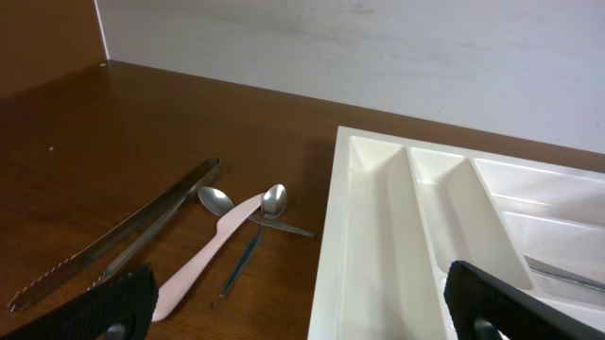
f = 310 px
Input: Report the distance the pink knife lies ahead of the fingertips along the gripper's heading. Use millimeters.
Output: 111 mm
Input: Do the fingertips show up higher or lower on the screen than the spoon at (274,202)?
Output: lower
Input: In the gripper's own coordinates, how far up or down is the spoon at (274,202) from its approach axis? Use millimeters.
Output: 104 mm down
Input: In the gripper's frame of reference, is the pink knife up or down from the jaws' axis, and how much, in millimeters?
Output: 126 mm down
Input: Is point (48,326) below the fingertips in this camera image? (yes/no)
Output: yes
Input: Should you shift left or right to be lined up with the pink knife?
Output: left
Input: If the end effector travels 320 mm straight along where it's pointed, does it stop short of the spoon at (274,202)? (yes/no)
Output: no
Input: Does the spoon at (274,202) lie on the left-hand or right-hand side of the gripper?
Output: left
